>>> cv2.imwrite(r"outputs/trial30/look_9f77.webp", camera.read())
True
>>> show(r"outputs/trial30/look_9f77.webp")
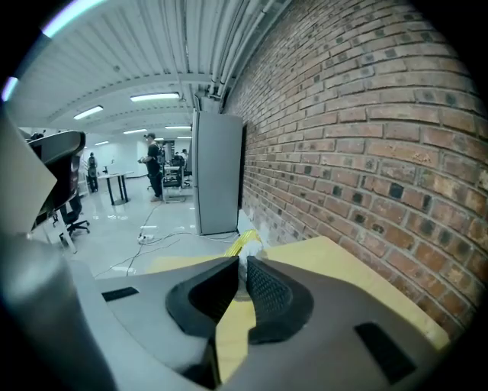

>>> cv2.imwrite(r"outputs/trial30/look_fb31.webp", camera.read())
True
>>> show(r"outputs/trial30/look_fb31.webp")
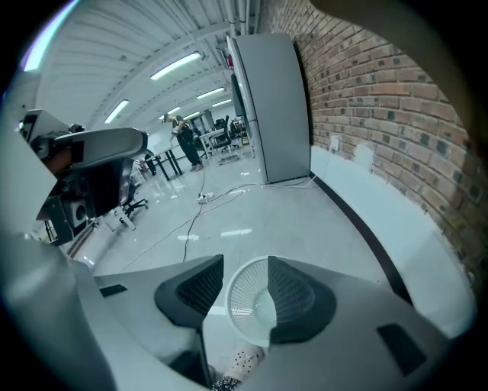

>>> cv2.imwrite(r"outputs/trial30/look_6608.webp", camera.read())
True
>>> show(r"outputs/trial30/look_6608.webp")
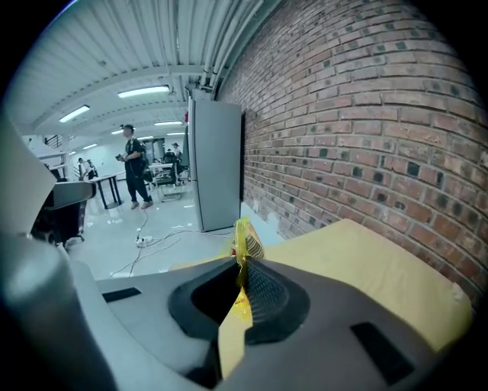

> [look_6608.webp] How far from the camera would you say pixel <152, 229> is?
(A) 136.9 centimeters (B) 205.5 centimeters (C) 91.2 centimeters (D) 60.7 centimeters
A
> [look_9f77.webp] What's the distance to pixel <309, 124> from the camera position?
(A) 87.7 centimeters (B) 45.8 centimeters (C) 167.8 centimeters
B
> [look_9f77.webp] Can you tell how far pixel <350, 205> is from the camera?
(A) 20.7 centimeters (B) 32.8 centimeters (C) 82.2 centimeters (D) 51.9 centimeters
B
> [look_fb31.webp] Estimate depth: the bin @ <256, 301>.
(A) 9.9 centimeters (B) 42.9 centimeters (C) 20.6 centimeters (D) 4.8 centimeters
B
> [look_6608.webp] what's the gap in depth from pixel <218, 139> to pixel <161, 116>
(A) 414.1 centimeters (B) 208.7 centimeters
B
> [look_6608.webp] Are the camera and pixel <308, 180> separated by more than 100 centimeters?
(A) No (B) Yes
A
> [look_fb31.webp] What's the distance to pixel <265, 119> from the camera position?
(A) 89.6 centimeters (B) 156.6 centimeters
A
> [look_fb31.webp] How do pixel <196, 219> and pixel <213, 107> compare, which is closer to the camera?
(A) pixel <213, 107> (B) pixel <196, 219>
B
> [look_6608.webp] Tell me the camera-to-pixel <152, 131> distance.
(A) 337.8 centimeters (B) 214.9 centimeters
A
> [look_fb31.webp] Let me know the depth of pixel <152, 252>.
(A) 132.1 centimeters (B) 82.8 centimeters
B
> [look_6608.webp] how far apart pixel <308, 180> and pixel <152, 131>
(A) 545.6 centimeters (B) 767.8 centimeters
A
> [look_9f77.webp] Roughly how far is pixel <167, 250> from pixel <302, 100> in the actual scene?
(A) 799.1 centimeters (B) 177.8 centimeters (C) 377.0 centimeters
B
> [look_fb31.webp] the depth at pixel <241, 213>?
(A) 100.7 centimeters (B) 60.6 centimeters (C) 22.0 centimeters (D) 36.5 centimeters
A
